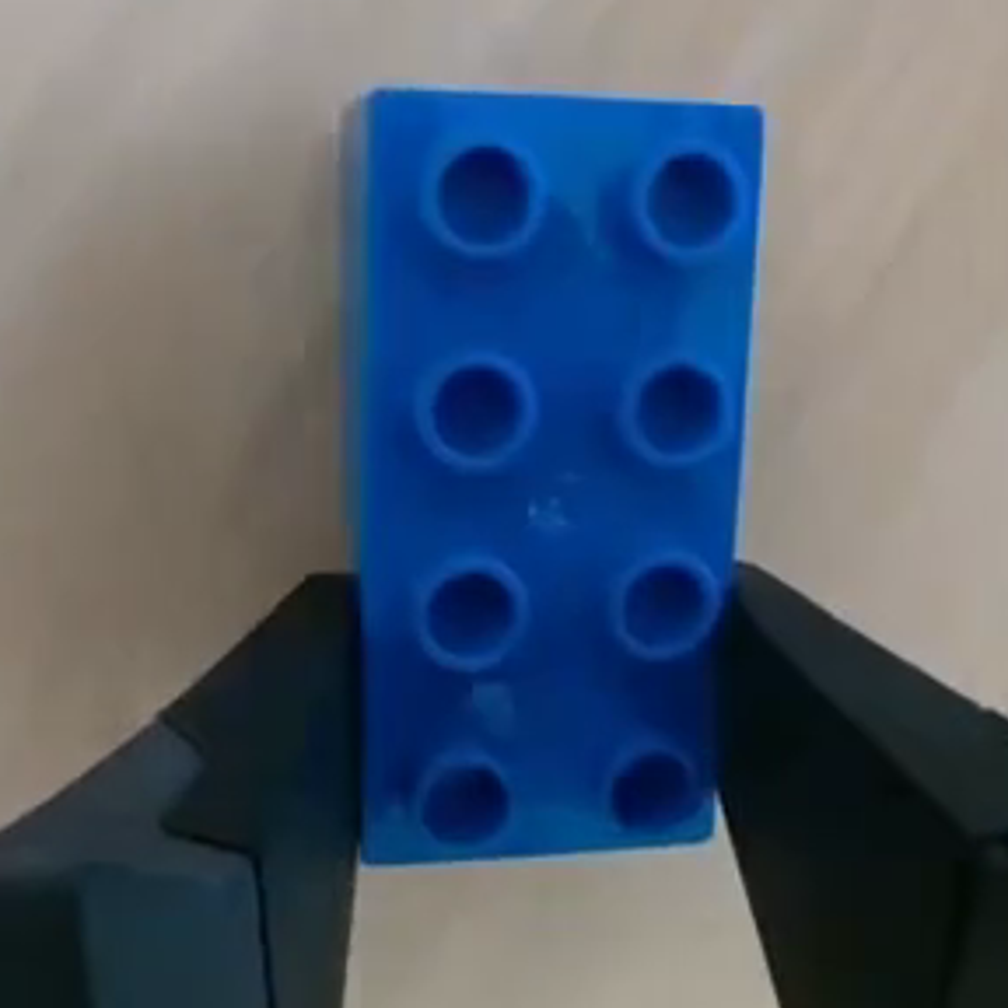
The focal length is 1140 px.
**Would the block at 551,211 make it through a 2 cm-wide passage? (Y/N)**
N

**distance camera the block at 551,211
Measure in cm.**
9.0 cm

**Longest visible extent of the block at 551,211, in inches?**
2.5 in

